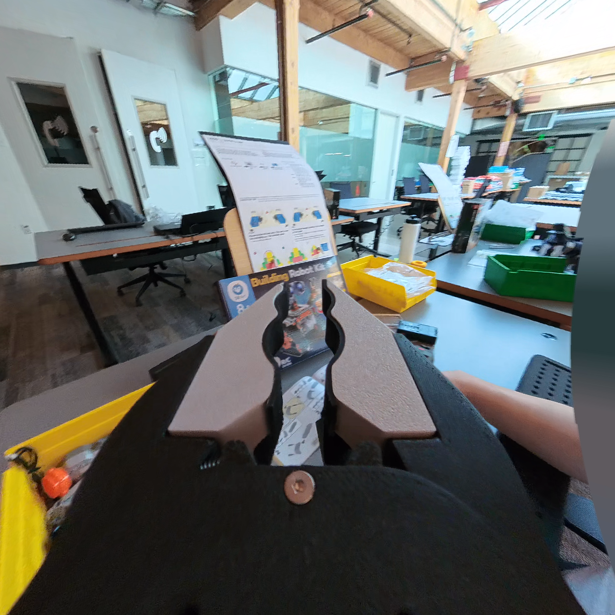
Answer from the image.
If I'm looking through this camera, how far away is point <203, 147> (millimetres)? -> approx. 4223 millimetres
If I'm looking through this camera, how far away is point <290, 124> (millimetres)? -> approx. 3057 millimetres
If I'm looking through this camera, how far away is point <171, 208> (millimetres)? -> approx. 4155 millimetres
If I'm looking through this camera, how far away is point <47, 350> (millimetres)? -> approx. 1808 millimetres
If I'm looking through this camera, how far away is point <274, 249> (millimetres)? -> approx. 669 millimetres
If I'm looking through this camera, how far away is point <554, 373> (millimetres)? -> approx. 582 millimetres
